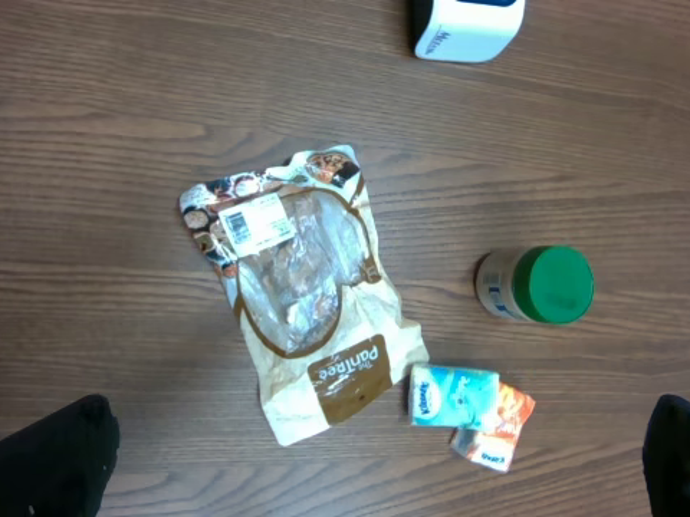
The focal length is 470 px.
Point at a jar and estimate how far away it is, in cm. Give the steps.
Location: (535, 280)
Edge pixels: (476, 285), (592, 285)
Span in pixels = 592 - 476 = 116 px
Real span: about 9.9 cm
Depth = focal length * real span / span in pixels = 470 * 9.9 / 116 = 40.1 cm
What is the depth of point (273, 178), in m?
0.38
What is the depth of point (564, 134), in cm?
49.2
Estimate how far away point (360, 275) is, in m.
0.40
